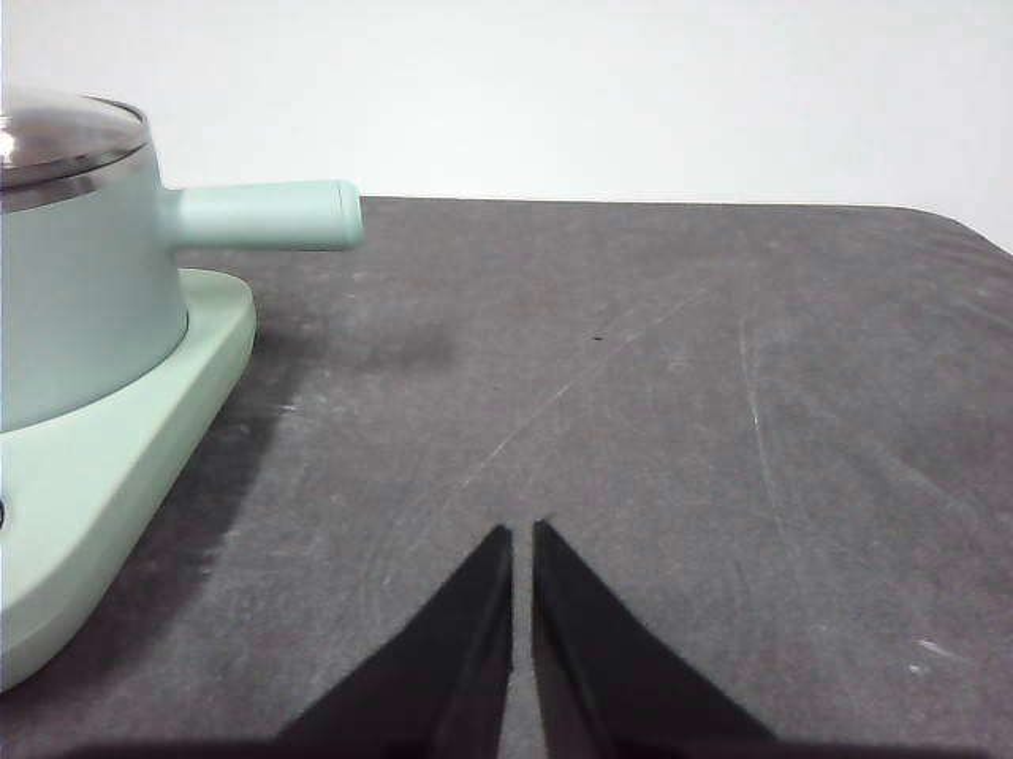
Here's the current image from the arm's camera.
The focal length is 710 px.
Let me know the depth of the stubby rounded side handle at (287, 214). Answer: 31.0 cm, roughly.
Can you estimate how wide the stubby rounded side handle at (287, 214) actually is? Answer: My estimate is 2.8 cm.
